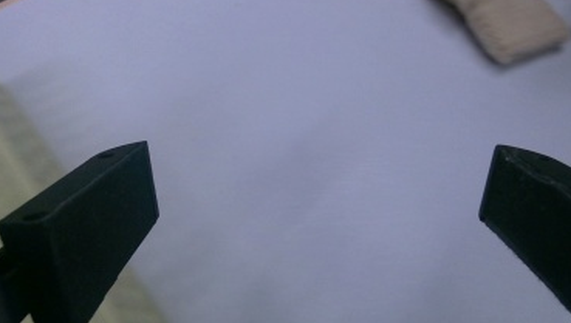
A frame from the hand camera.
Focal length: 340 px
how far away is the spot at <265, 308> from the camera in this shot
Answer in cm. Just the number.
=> 19.0
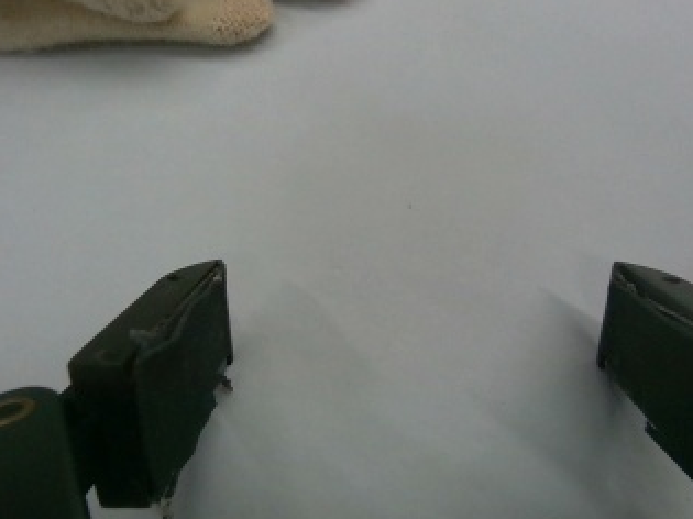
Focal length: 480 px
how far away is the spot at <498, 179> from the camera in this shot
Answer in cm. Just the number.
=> 13.3
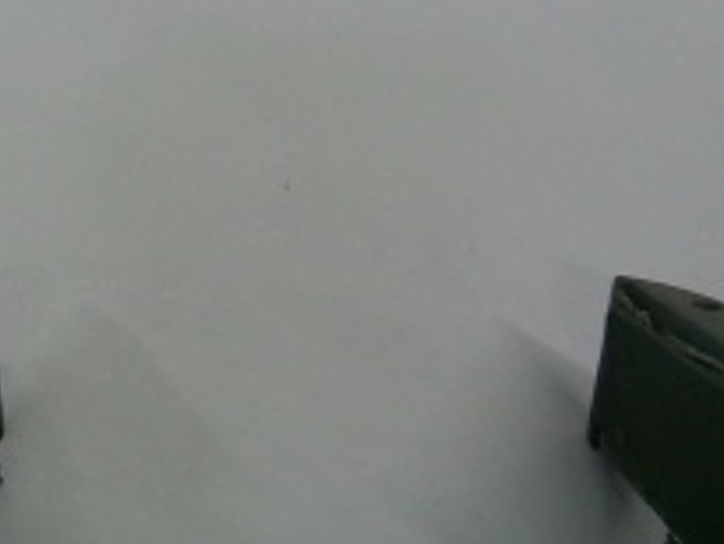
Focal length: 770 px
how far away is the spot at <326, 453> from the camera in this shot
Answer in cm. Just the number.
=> 10.7
